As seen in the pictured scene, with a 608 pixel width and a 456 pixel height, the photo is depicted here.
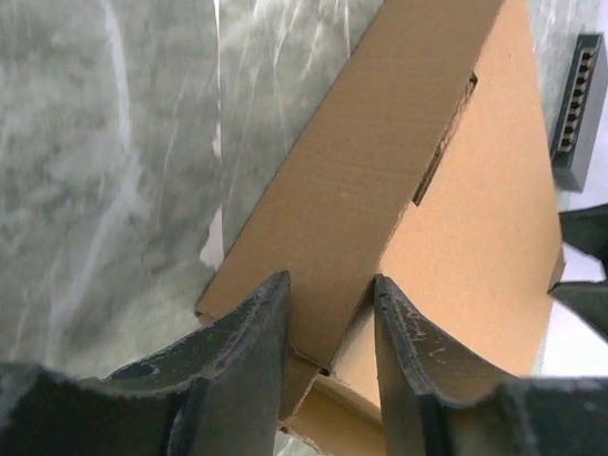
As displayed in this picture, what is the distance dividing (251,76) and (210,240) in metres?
0.061

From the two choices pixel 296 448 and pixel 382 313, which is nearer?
pixel 382 313

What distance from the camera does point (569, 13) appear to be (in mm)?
469

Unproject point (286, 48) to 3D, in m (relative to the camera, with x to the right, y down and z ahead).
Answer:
(-0.006, -0.069, 0.185)

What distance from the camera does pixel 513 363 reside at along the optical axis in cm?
29.5

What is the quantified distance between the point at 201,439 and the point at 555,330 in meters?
0.776

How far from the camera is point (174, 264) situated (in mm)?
166

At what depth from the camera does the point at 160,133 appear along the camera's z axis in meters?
0.153

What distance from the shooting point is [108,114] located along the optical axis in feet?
0.461

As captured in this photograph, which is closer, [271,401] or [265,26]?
[271,401]

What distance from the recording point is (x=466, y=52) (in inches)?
7.12

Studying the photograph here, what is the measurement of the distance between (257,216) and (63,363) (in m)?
0.078

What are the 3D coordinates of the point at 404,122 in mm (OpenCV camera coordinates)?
(38, -39, 176)

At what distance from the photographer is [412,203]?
0.516 ft

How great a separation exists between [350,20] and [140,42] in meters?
0.103

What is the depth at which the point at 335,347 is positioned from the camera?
139 millimetres

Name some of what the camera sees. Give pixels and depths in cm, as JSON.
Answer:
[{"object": "dark ribbed strip", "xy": [575, 113], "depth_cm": 49.7}, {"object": "box", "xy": [404, 147], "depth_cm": 16.9}]

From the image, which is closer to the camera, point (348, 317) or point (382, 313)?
point (382, 313)
